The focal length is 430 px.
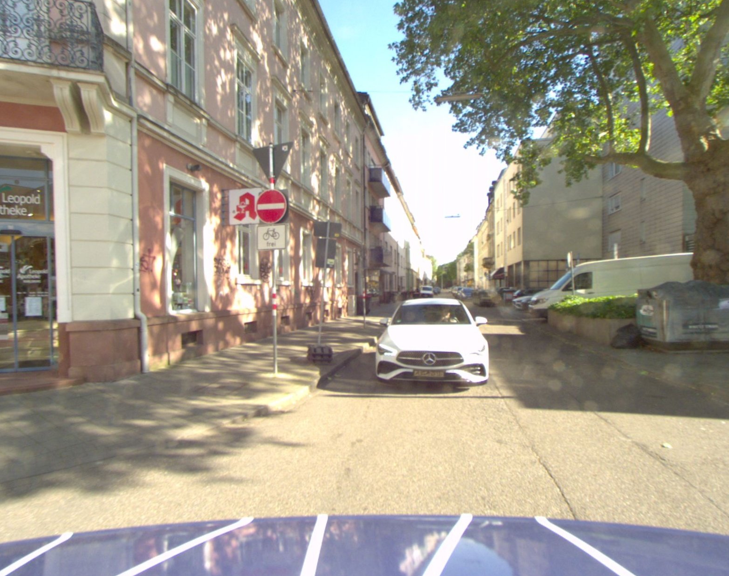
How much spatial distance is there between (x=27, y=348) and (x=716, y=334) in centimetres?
1467

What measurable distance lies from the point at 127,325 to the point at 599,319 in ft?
40.5

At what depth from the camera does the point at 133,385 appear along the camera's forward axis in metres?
6.43

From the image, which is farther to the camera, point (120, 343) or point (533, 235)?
point (533, 235)

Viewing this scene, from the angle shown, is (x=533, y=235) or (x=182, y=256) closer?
(x=182, y=256)

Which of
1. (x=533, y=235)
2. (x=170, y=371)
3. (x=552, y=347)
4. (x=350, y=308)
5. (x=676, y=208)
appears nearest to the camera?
(x=170, y=371)

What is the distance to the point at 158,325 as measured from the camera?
23.7 ft

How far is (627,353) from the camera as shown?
1134 cm

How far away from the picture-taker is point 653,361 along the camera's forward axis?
10968 mm

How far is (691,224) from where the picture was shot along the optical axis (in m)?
24.9

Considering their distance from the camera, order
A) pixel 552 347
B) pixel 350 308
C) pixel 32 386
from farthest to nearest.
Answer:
1. pixel 350 308
2. pixel 552 347
3. pixel 32 386

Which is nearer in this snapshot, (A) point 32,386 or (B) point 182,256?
(A) point 32,386

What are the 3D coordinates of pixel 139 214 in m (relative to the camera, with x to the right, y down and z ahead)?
(-3.80, -1.22, 6.80)

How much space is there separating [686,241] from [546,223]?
43.1ft

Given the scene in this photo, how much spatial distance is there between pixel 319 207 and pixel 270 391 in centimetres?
1193

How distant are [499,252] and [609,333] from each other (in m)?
44.4

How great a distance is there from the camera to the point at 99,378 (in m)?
5.90

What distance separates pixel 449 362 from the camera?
21.9 feet

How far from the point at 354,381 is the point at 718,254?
41.1ft

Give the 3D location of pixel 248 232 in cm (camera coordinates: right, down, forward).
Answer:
(-322, -149, 1133)

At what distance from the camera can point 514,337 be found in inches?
646

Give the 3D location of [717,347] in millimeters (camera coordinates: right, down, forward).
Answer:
(7572, 1304, 10066)

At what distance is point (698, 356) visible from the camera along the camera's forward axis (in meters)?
10.2
